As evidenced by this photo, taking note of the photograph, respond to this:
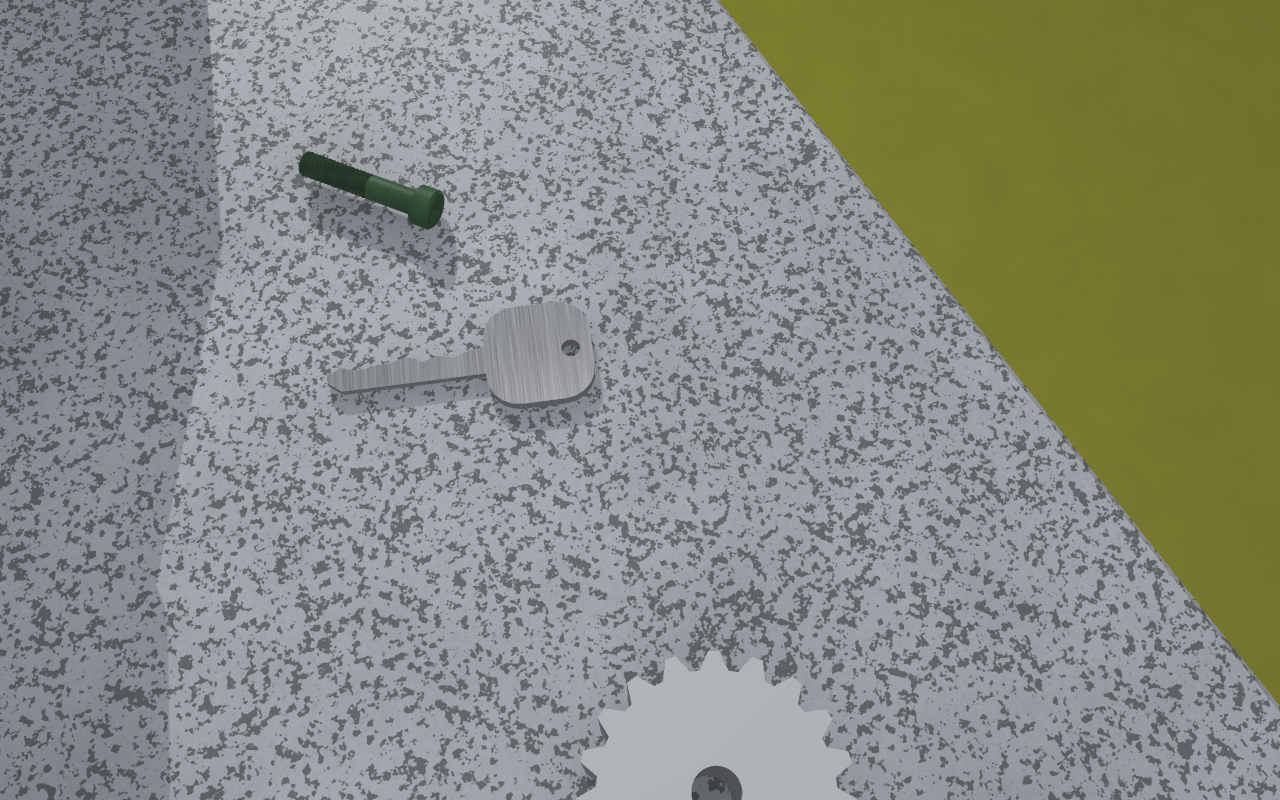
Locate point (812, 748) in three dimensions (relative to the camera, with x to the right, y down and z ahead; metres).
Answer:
(0.029, 0.059, 0.187)

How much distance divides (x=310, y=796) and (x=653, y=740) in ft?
0.221

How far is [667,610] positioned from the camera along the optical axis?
8.59 inches

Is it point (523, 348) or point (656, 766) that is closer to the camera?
point (656, 766)

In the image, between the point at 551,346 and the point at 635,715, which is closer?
the point at 635,715

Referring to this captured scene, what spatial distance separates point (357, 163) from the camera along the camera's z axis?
0.851ft

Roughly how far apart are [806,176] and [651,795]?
145 millimetres

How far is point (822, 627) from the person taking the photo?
21.7 centimetres

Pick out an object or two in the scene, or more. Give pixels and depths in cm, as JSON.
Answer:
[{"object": "key", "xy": [505, 360], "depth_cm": 23.6}]

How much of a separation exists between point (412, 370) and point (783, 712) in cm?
10.6

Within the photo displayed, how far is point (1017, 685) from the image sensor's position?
0.699 feet

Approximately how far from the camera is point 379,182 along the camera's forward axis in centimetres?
24.8

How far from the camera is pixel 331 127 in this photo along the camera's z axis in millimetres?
263

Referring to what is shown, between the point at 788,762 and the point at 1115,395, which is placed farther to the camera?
the point at 1115,395

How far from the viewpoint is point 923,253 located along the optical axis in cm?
99.8

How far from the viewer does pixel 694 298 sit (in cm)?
24.6

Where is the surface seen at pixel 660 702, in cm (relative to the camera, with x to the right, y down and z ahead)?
(0.4, 5.2, 19.0)

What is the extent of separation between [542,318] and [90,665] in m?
0.113
